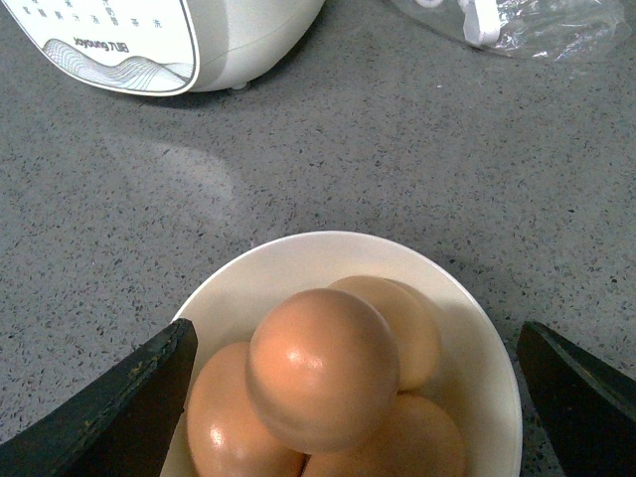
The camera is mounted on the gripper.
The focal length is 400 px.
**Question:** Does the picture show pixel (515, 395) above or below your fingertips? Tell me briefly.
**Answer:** Pixel (515, 395) appears below the fingertips in the picture.

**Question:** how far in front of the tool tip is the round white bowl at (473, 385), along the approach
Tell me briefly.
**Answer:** 1.6 centimeters from the fingertips.

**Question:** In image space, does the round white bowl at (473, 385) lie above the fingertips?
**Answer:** No.

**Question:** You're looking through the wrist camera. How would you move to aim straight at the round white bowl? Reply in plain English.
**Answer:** 4.4 centimeters to the right and 3.8 centimeters down to line up with the round white bowl.

